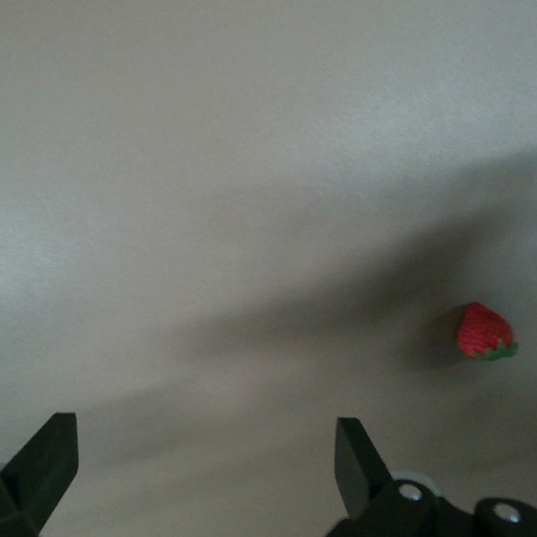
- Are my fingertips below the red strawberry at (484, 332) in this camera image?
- Yes
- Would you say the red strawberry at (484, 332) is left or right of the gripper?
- Right
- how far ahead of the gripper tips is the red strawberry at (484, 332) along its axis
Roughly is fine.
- 10 centimeters
